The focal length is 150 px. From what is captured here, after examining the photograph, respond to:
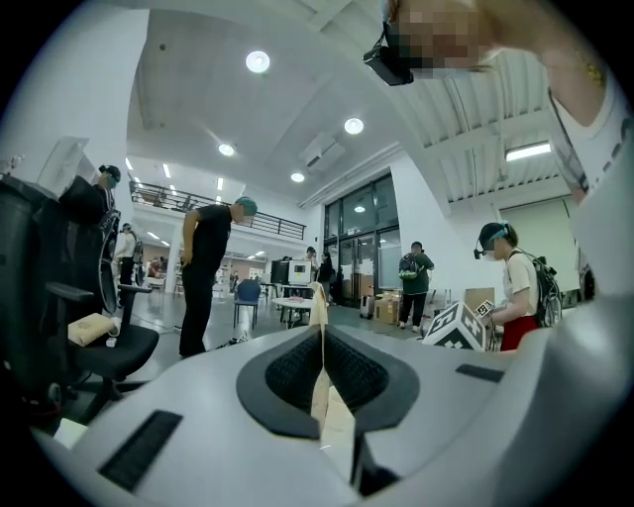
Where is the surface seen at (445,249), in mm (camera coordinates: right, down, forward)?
(2747, -32, 2662)

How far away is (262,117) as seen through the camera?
363.8cm

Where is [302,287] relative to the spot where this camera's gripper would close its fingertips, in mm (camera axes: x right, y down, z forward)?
(-280, 581, 2370)

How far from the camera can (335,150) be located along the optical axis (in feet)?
14.13

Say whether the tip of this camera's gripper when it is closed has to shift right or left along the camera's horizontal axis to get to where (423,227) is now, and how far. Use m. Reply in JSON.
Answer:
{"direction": "right", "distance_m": 2.487}

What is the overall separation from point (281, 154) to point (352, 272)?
518.9cm

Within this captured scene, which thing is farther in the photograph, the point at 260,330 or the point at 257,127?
the point at 257,127

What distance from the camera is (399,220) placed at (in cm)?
360.1

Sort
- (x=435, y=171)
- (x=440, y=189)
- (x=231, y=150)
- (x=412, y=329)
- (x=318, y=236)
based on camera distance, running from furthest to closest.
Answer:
(x=318, y=236) → (x=231, y=150) → (x=412, y=329) → (x=440, y=189) → (x=435, y=171)

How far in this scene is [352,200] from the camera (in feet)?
18.23

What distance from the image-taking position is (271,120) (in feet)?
12.38

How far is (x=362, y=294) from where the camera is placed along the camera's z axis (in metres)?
4.54

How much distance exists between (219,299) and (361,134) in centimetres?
718.6

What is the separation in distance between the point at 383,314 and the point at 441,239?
2112mm

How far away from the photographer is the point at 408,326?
254.6cm

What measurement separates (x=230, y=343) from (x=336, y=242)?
4960 millimetres

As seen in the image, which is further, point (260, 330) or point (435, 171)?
point (260, 330)

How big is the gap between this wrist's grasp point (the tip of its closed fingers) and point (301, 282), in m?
2.60

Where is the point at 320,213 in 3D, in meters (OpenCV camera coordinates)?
(0.081, -1.645, 6.449)

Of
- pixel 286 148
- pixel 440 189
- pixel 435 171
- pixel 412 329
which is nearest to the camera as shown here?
pixel 435 171

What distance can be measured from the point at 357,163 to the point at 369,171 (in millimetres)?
557

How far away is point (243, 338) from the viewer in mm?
1262

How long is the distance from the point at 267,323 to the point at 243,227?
4.14 m

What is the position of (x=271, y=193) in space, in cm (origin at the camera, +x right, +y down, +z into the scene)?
(-222.7, -272.5, 667.5)

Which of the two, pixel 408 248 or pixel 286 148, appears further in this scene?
pixel 286 148

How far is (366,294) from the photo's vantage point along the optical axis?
4419mm

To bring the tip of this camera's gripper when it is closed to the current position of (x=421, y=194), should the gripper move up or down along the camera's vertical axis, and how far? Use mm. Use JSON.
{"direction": "up", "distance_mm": 1469}
